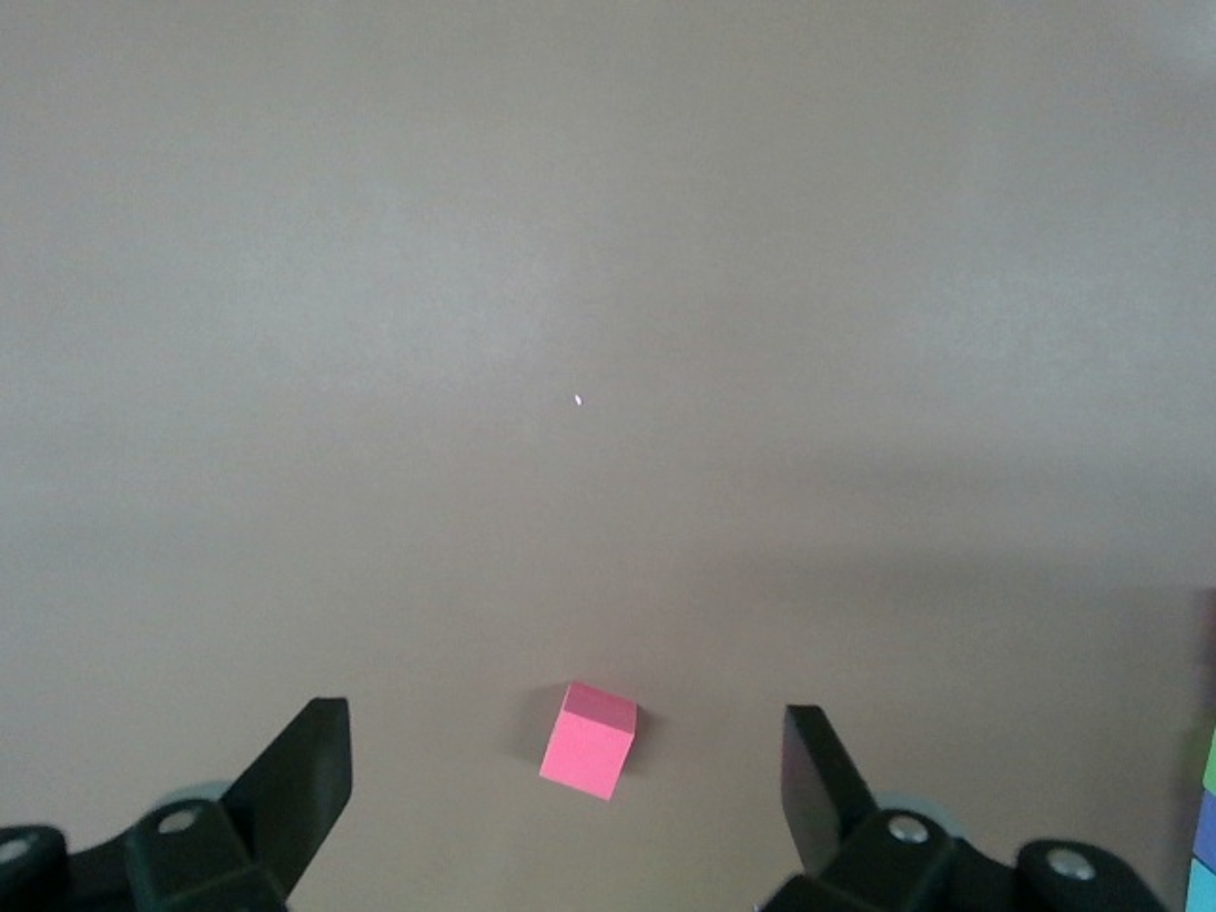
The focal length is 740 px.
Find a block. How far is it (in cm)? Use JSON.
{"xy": [597, 722], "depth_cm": 58.4}
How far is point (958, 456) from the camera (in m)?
0.598
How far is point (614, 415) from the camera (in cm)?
60.8
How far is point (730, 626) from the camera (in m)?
0.625
